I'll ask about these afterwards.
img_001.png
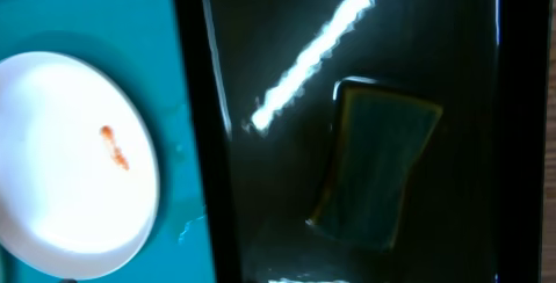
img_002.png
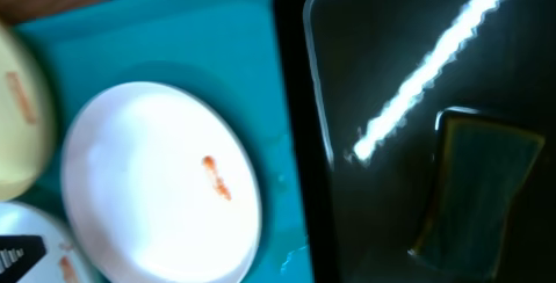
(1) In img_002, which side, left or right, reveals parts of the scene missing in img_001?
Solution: Left
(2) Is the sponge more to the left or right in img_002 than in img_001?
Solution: Right
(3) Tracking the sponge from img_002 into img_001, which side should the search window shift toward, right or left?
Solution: Left
